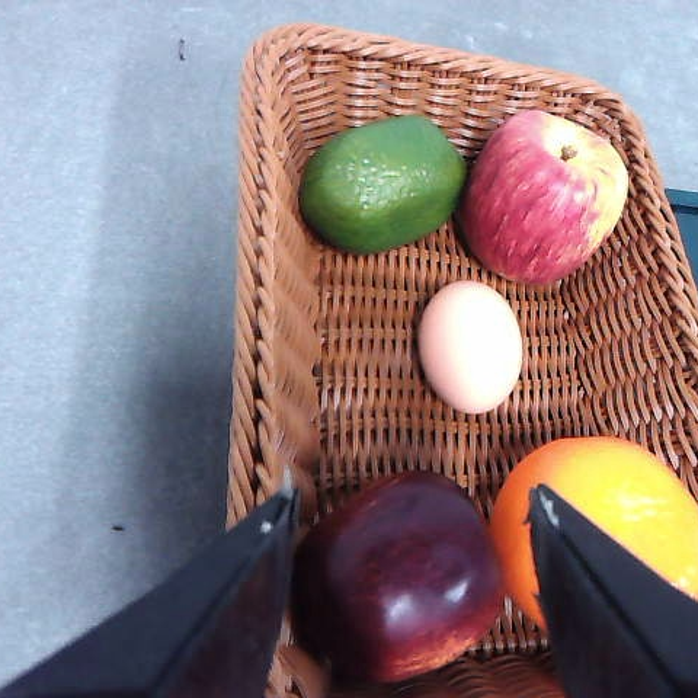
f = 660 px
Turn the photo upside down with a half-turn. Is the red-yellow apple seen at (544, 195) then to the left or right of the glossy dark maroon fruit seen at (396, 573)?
left
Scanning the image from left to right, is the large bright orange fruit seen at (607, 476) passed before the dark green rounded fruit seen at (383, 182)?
no
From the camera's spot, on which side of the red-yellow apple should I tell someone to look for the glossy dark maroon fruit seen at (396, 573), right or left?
left
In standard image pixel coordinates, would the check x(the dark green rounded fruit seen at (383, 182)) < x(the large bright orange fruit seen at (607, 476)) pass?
yes
